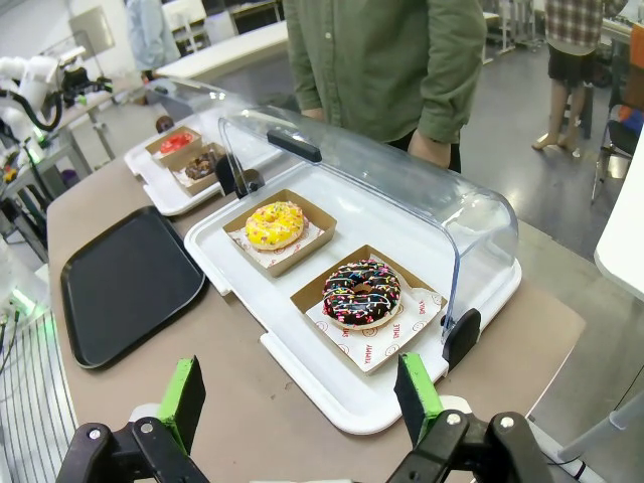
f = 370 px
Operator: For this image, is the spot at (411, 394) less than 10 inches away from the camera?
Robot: yes
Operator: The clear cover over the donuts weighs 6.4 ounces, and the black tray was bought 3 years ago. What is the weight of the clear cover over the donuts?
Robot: The clear cover weighs 6.4 ounces.
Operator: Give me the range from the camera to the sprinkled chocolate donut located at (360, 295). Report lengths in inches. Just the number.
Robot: 16.1
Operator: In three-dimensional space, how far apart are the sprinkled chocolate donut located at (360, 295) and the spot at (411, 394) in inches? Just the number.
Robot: 11.6
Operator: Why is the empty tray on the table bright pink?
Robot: The empty tray is black, not bright pink.
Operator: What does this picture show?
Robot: A robot gripper faces a table with donuts in cardboard boxes on white trays with clear covers, next to an empty black tray, with people standing in the background.
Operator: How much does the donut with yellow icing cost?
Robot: The photo doesn't show a price, so I can't tell.
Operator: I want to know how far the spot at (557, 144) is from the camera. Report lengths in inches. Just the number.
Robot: 71.6
